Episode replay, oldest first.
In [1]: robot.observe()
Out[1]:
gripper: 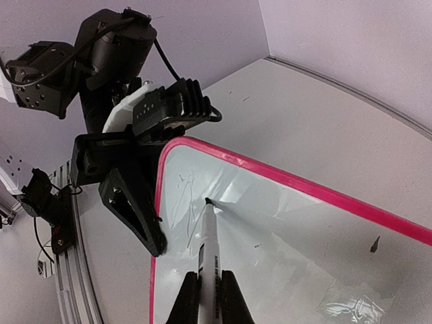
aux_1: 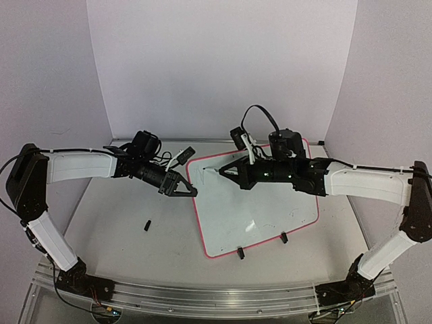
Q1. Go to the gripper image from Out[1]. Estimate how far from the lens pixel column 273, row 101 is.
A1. Measured from the camera, pixel column 273, row 101 is 54.9 cm away.

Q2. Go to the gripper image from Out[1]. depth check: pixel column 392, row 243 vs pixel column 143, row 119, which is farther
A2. As for pixel column 392, row 243 and pixel column 143, row 119, the farther away is pixel column 143, row 119.

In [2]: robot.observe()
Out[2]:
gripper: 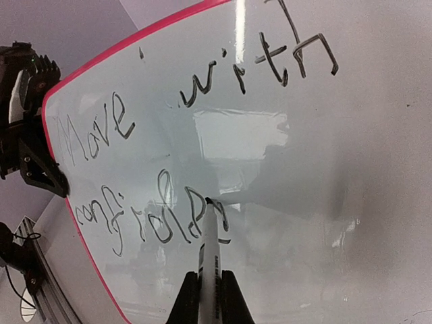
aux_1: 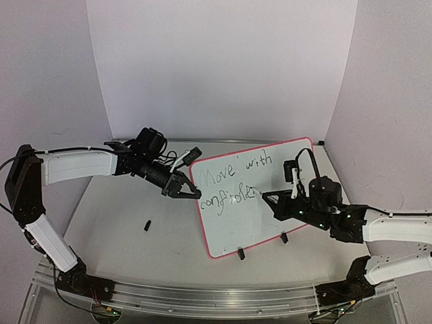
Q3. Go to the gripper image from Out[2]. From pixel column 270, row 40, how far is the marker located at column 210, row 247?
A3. The marker located at column 210, row 247 lies at a distance from pixel column 270, row 40 of about 10.9 cm.

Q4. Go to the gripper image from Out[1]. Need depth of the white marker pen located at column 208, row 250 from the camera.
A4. Looking through the camera, the white marker pen located at column 208, row 250 is about 10.3 cm away.

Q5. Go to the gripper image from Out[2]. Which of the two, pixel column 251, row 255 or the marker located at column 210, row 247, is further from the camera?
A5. Between pixel column 251, row 255 and the marker located at column 210, row 247, the object deeper in the scene is pixel column 251, row 255.

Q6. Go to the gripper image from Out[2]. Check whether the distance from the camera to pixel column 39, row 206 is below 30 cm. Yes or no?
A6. no

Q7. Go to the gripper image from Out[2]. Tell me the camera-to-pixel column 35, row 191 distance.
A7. The camera sees pixel column 35, row 191 at a depth of 58.1 cm.

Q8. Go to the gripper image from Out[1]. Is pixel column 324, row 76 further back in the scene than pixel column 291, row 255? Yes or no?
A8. yes

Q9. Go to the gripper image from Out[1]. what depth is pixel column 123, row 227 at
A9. The range from the camera to pixel column 123, row 227 is 43.2 cm.

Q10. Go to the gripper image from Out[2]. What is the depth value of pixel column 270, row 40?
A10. The range from the camera to pixel column 270, row 40 is 10.4 cm.

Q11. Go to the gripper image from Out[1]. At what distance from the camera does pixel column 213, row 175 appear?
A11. Along the camera's viewing axis, pixel column 213, row 175 is 13.4 cm out.

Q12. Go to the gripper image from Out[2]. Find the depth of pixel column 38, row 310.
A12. The distance between the lens and pixel column 38, row 310 is 33.1 cm.

